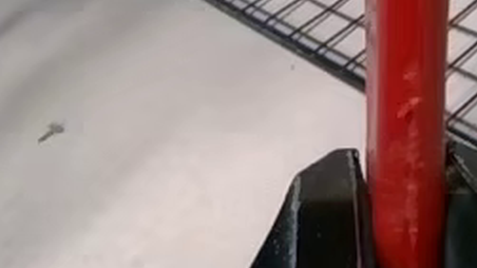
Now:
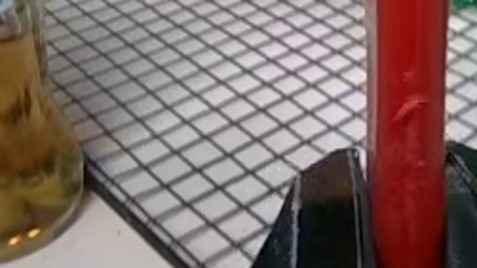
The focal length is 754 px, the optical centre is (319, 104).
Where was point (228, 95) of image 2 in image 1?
out of view
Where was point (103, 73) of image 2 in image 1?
out of view
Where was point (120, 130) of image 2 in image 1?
out of view
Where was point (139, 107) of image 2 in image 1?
out of view
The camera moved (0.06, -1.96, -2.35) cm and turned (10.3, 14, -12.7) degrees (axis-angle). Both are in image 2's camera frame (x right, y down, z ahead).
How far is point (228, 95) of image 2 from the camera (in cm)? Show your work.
Match in image 1: out of view, so can't triangulate
Depth by eye ≈ 28.7 cm
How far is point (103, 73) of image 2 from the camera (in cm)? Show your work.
Match in image 1: out of view, so can't triangulate
Depth by eye ≈ 29.9 cm
